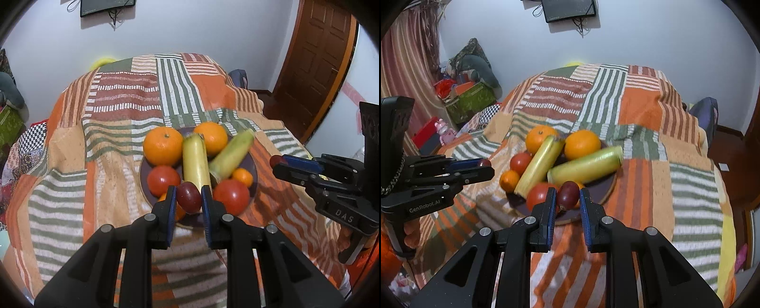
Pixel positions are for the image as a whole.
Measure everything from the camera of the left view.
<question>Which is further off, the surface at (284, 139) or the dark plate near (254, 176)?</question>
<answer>The farther one is the surface at (284, 139).</answer>
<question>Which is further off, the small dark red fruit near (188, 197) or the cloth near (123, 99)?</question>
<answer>The farther one is the cloth.</answer>
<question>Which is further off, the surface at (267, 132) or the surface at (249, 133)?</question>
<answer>The farther one is the surface at (267, 132).</answer>
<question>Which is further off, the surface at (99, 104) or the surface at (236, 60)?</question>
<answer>The farther one is the surface at (236, 60).</answer>
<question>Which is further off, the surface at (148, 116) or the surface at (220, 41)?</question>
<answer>The farther one is the surface at (220, 41).</answer>
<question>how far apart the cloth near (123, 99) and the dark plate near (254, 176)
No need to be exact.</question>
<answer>Roughly 33 centimeters in a straight line.</answer>
